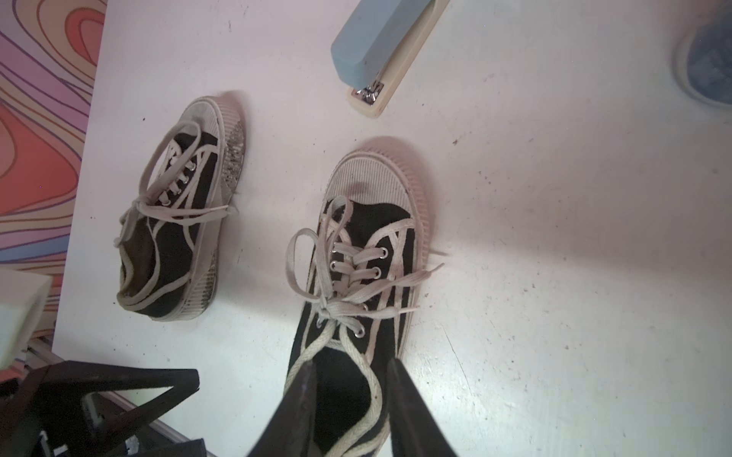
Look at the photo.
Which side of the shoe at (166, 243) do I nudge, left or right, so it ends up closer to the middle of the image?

left

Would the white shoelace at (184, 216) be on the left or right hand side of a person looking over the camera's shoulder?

left

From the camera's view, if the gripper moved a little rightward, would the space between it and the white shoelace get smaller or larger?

larger

